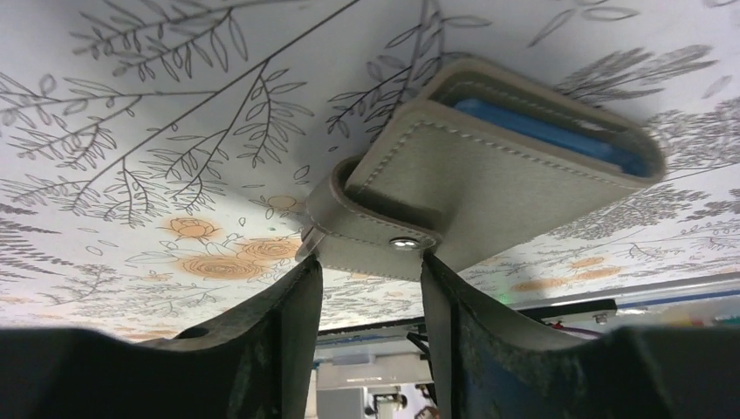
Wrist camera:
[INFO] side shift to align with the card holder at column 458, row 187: Right: 0.02 m
